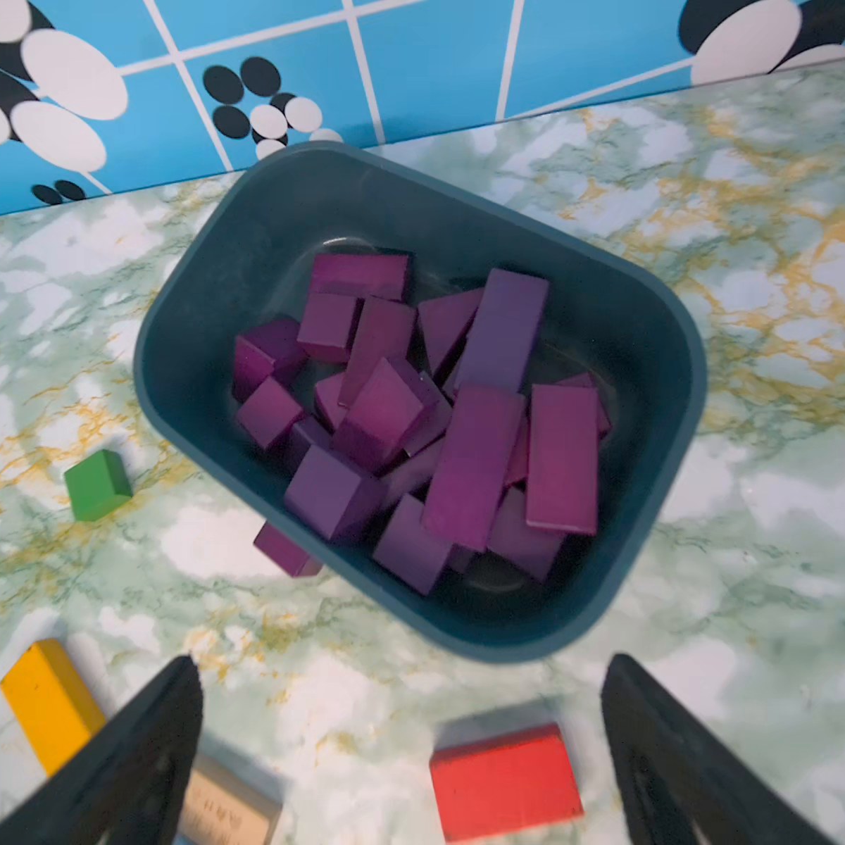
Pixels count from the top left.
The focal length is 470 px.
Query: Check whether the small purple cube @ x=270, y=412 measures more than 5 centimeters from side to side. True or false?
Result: false
